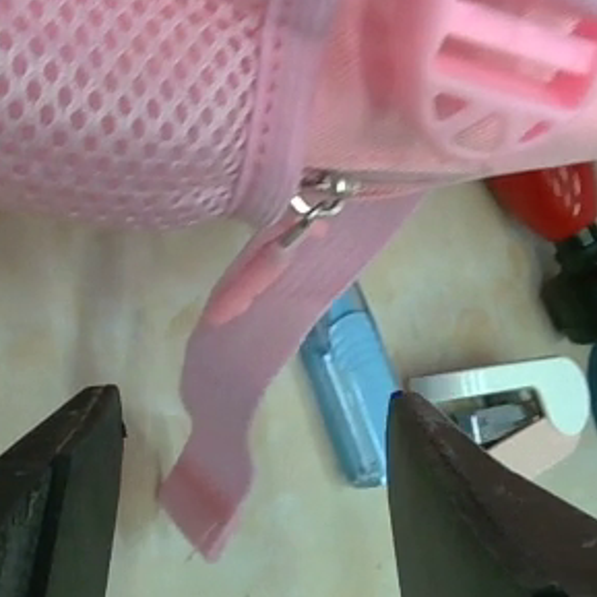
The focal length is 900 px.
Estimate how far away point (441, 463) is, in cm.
10.7
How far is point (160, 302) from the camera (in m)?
0.230
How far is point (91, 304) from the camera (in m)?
0.218
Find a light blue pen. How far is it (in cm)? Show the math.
Position in the image: (352, 376)
Edge pixels: (319, 403), (396, 376)
Apparent span = sqrt((396 - 319)^2 + (403 - 376)^2) = 82 px
True span ≈ 2.4 cm
Depth = focal length * true span / apparent span = 900 * 2.4 / 82 = 26.3 cm
